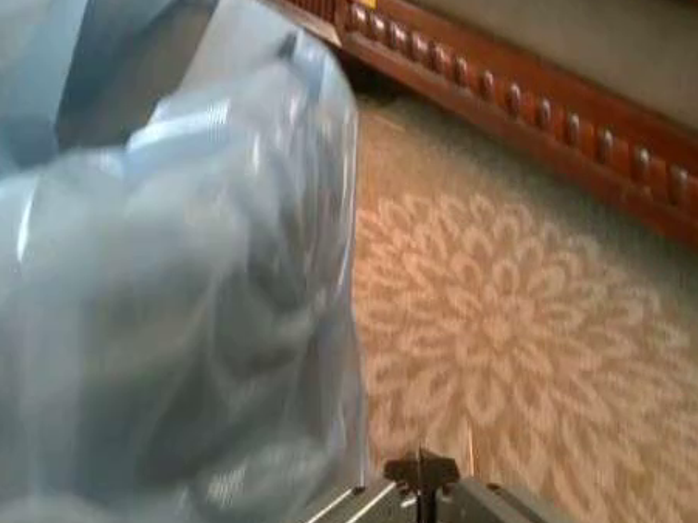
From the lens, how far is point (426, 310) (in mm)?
522

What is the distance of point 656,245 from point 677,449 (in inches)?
10.38

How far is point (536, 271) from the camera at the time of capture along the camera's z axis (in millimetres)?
579

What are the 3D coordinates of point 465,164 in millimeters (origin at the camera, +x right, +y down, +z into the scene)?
(172, -107, 743)

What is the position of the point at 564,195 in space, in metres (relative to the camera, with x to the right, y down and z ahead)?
(0.303, -0.070, 0.693)

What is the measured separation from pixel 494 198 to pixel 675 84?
244 mm

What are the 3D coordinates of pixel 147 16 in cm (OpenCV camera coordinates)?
(-9.6, -8.7, 25.3)

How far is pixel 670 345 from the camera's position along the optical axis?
51.3cm

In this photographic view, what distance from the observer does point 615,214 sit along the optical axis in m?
0.668

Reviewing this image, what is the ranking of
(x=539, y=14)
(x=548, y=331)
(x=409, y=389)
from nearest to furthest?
(x=409, y=389) < (x=548, y=331) < (x=539, y=14)

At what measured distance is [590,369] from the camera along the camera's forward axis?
484 millimetres

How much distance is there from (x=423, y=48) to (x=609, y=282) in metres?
0.329

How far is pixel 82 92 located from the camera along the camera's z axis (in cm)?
25.6

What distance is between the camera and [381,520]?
5.66 inches

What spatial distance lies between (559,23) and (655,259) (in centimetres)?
25.1

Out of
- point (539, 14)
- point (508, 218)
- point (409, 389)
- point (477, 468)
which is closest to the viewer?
point (477, 468)

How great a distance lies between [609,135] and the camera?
20.83 inches

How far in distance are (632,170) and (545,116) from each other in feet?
0.354

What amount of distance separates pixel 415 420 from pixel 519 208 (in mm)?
334

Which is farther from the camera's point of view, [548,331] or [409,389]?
[548,331]

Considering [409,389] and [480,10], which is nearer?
[409,389]

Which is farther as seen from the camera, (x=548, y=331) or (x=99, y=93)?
(x=548, y=331)

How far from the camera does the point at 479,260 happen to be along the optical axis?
58.6cm
